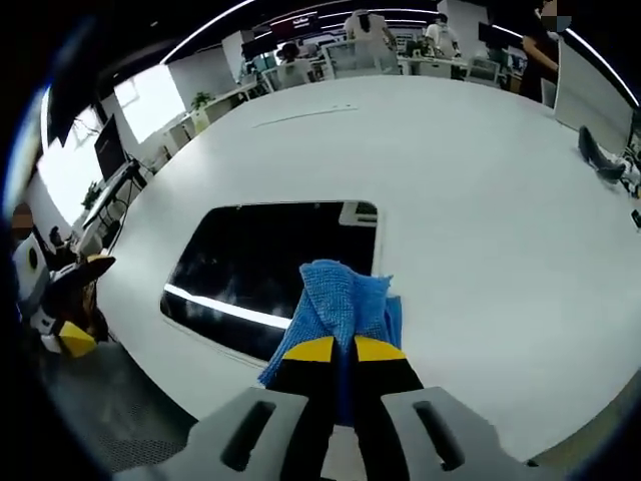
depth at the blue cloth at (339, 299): 11.4 cm.
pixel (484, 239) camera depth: 15.7 cm.
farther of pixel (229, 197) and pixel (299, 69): Pixel (299, 69).
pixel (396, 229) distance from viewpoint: 18.4 cm.
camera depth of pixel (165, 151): 311.4 cm.
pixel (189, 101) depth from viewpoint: 308.6 cm.
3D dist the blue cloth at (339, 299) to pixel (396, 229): 9.8 cm.
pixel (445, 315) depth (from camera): 13.0 cm.
